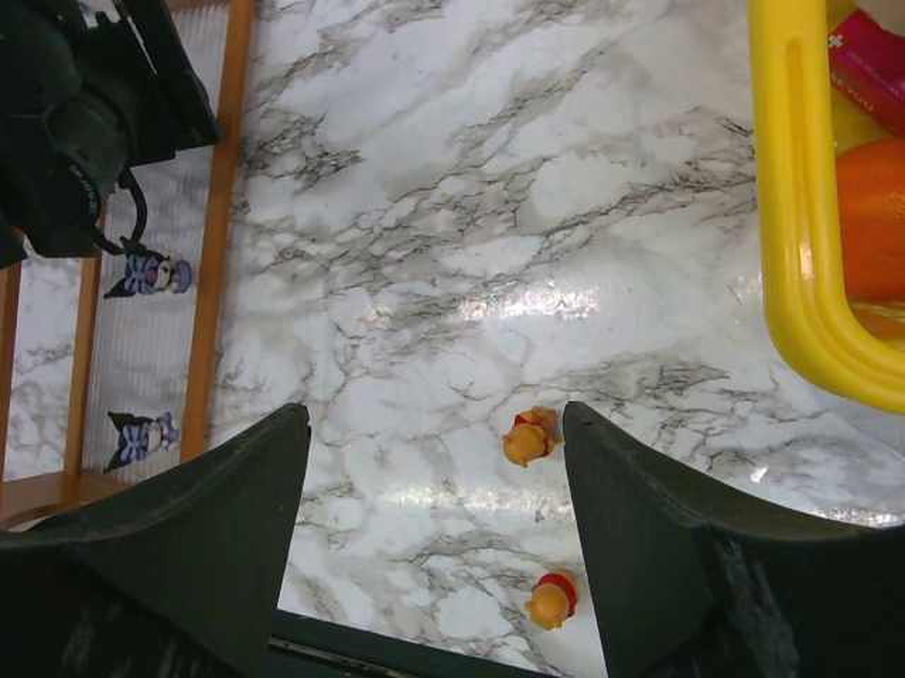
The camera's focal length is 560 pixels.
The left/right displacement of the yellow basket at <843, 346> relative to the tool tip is 0.08 metres to the right.
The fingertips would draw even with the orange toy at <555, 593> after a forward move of 0.02 metres.
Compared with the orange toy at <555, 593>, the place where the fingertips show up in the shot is higher.
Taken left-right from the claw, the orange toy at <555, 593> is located 0.07 metres to the right.
